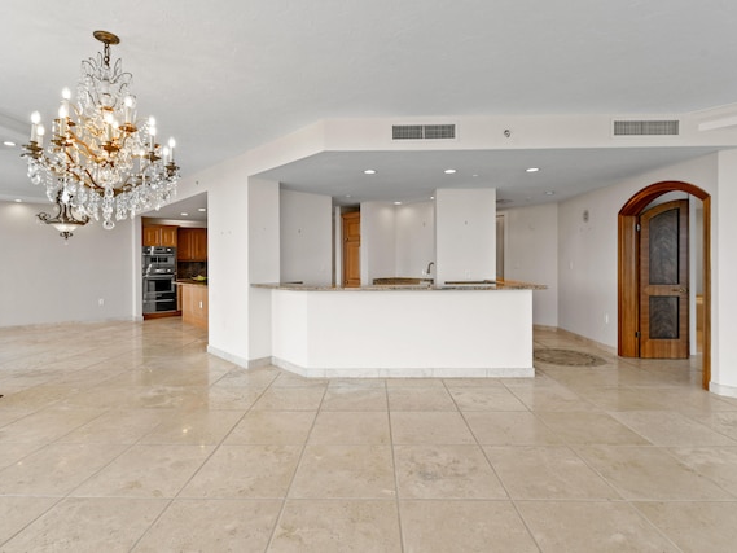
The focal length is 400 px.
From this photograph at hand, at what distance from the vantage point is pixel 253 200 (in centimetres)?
501

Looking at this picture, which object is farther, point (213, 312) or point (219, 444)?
point (213, 312)

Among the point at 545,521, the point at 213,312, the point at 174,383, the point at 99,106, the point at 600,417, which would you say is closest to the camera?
the point at 545,521

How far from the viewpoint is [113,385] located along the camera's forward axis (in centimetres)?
433

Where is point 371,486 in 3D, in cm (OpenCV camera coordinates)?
(1, 124, 234)

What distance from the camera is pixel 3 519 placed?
1991mm

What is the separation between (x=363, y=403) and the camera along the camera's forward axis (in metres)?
3.77

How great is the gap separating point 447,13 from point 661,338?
18.0 ft

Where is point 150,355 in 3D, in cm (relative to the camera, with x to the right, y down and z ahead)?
(-322, 117, 578)

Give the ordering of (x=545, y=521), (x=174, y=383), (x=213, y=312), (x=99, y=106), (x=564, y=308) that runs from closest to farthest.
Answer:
(x=545, y=521) → (x=99, y=106) → (x=174, y=383) → (x=213, y=312) → (x=564, y=308)

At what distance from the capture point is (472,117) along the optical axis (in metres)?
3.88

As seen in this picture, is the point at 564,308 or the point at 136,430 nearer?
the point at 136,430

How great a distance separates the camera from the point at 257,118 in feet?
12.5

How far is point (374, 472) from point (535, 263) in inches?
256

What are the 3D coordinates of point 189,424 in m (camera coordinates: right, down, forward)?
(-1.48, 1.22, 3.24)

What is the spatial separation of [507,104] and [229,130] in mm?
2756

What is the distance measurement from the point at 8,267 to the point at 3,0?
798 cm

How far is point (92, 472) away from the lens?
247cm

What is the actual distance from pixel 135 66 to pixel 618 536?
4076 mm

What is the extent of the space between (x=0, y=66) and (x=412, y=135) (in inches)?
129

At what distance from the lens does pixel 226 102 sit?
11.3ft

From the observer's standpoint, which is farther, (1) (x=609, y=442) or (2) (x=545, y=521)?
(1) (x=609, y=442)

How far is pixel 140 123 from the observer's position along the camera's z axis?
386 cm
